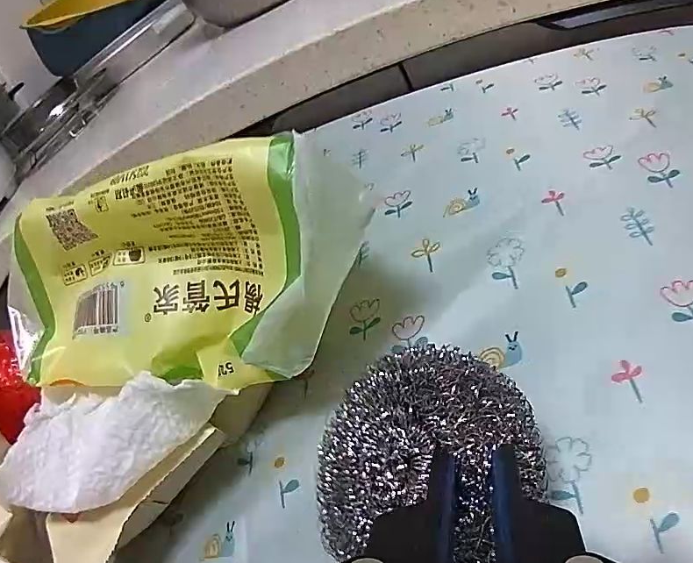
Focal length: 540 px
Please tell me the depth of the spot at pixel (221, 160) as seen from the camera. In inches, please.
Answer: ~6.9 in
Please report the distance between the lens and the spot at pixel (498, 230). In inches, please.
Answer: ~9.4 in
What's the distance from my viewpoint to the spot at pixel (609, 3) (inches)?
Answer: ~12.3 in
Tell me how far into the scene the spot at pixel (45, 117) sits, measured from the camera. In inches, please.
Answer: ~32.1 in
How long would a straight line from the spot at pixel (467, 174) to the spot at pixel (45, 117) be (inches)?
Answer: ~32.9 in
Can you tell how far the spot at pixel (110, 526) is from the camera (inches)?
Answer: ~7.6 in
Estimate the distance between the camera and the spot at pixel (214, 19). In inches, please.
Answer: ~22.4 in
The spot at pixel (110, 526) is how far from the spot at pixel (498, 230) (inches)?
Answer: ~8.4 in
